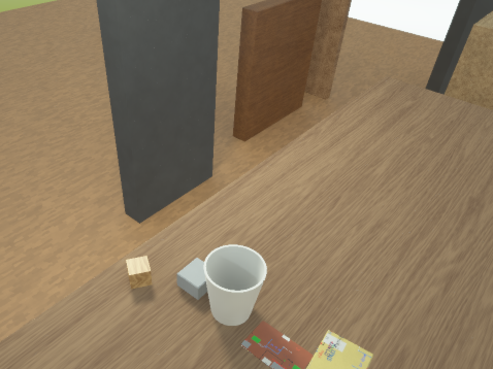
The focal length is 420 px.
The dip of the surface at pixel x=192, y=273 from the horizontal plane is 0°.
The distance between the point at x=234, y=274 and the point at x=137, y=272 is 15 cm.
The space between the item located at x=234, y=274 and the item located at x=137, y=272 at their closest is 9 cm.
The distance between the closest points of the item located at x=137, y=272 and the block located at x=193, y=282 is 4 cm.
